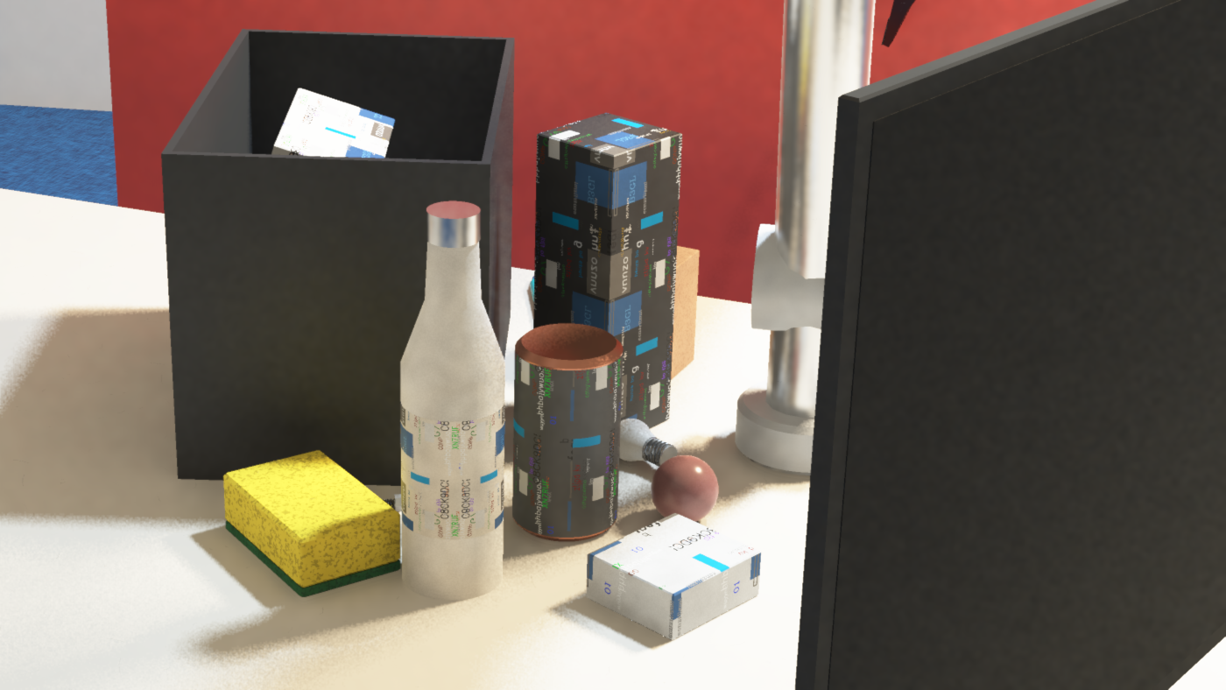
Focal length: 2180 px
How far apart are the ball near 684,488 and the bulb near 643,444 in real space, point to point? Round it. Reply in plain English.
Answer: Measured in 3D, the distance from the ball near 684,488 to the bulb near 643,444 is 0.1m.
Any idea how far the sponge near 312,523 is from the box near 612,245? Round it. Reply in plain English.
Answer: Taking depth into account, the sponge near 312,523 and the box near 612,245 are 0.3m apart.
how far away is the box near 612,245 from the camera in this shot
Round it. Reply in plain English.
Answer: From the lens, the box near 612,245 is about 1.4m away.
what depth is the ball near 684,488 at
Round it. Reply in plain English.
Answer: From the viewpoint of this photo, the ball near 684,488 is 1.4m away.
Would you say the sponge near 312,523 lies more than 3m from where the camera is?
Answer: No
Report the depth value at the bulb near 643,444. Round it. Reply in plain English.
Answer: The bulb near 643,444 sits 1.4m from the camera.
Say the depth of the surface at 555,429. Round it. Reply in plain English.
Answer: The image puts the surface at 555,429 at a depth of 1.3m.
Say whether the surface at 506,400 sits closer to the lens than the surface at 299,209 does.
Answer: No
